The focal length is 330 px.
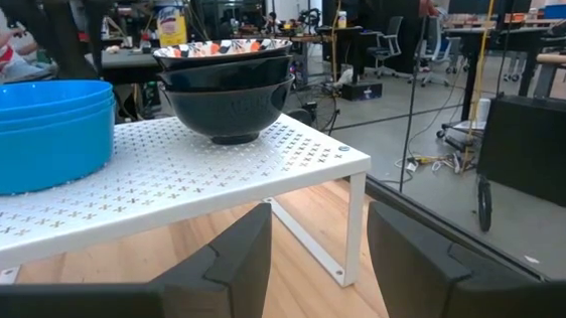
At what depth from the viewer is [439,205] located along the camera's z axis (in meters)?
1.800

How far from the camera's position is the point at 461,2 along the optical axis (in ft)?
7.521

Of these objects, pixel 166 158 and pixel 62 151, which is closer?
pixel 62 151

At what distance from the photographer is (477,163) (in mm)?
2096

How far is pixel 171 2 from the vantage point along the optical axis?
1250 millimetres

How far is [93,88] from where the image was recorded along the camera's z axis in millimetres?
293

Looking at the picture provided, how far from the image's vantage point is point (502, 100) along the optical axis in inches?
75.52

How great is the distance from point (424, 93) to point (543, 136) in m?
2.267

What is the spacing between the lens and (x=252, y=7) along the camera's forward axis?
4.708 metres

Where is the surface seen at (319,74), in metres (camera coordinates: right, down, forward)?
(0.397, -0.906, 3.504)

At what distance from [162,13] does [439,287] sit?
142.1 cm

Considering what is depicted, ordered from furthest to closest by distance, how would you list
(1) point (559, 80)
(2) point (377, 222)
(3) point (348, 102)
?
(3) point (348, 102) > (1) point (559, 80) > (2) point (377, 222)

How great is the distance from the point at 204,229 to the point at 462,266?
0.388m

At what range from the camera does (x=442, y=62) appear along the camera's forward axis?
4.494 meters

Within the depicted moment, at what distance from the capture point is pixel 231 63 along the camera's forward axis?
0.244 meters

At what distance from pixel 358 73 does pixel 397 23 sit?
27.58 inches

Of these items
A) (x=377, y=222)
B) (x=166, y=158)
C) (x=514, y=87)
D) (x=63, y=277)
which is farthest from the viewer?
(x=514, y=87)

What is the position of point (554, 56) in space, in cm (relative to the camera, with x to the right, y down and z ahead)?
(154.9, -58.4, 180.0)

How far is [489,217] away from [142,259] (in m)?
1.718

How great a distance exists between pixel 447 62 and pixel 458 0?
2.385m

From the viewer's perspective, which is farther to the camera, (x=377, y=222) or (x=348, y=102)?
(x=348, y=102)

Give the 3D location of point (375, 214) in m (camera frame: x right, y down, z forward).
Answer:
(0.028, 0.017, 0.098)
